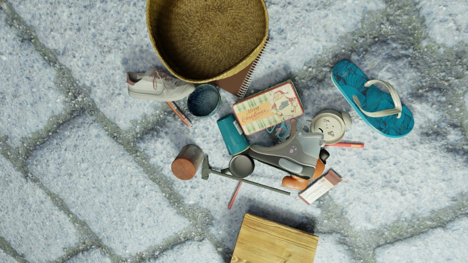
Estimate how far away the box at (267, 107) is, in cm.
104.4
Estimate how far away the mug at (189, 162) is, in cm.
117.6
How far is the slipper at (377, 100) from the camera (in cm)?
94.5
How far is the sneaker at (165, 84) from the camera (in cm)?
106.4
